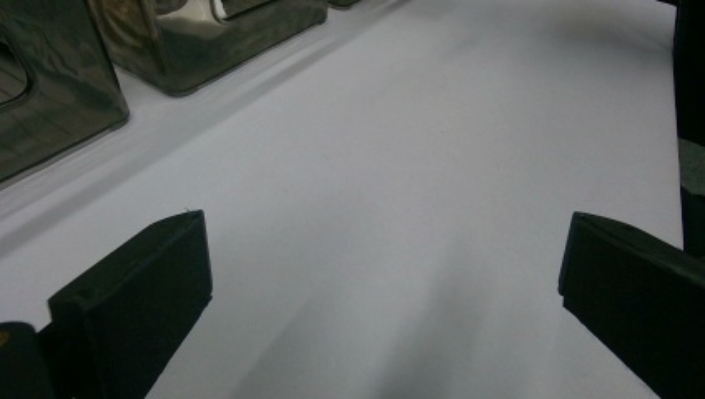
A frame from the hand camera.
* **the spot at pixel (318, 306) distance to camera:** 5.3 in
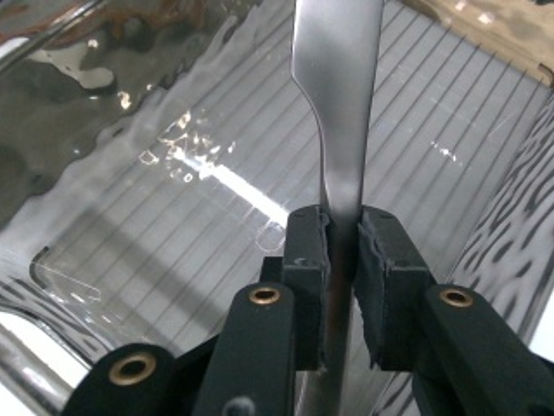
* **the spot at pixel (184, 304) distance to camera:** 6.3 in
